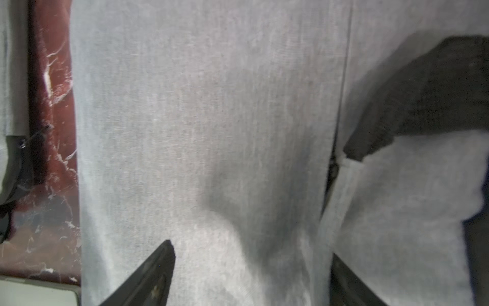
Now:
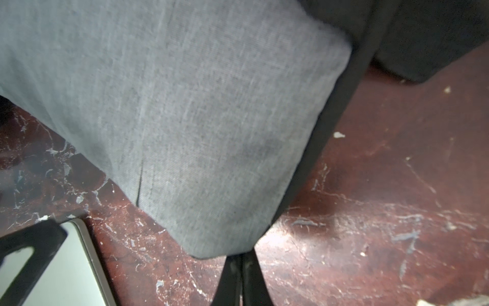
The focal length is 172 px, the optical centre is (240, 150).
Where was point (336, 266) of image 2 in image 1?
out of view
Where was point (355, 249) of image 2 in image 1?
out of view
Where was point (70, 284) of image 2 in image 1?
out of view
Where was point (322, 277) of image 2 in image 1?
out of view
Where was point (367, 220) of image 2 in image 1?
out of view
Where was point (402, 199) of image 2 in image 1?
out of view
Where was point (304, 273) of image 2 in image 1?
out of view
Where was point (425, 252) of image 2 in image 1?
out of view
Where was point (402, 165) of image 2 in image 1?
out of view
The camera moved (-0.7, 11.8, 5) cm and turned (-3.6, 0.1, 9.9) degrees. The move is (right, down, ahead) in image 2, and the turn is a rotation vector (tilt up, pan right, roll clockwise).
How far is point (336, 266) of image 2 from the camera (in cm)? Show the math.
In image 1: out of view, so can't triangulate
Estimated depth ≈ 10.8 cm
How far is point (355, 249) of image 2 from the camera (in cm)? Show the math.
In image 1: out of view, so can't triangulate
Estimated depth ≈ 10.3 cm
